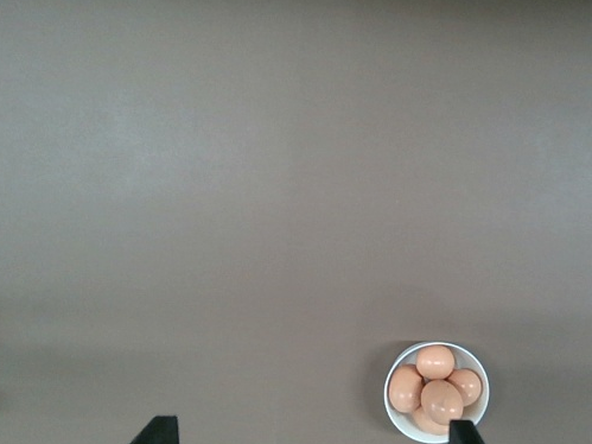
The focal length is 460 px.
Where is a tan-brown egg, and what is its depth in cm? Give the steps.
Location: (465, 379)
Endpoints: (457, 369), (477, 399)
Size in pixels = √((477 - 457)² + (399 - 369)²) = 36 px
Actual size ≈ 3.8 cm
Depth = focal length × actual size / size in pixels = 460 × 3.8 / 36 = 48.6 cm
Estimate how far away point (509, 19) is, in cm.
51.5
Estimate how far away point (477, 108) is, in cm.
52.5
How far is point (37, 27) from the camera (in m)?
0.506
